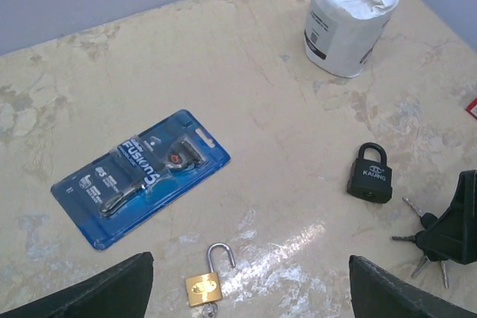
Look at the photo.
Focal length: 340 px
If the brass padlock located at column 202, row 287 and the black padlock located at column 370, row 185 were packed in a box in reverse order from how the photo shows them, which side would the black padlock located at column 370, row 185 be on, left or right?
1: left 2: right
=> 1
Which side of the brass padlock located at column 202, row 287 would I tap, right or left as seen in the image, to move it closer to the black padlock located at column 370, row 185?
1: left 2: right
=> 1
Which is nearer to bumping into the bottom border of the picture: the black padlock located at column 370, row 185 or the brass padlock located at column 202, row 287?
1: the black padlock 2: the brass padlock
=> 2
